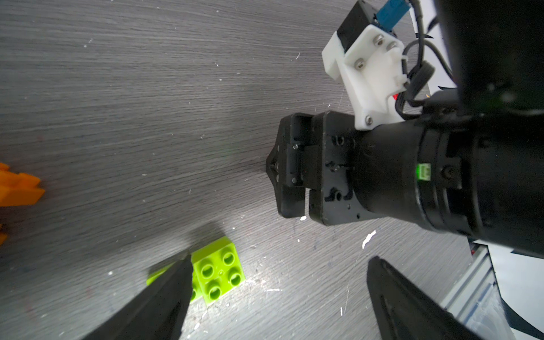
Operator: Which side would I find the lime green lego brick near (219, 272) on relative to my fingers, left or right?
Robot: My answer: left.
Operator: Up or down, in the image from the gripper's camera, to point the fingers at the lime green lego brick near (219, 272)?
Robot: Down, in the camera frame.
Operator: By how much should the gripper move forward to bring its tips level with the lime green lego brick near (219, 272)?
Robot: 3.1 centimeters along the approach axis.
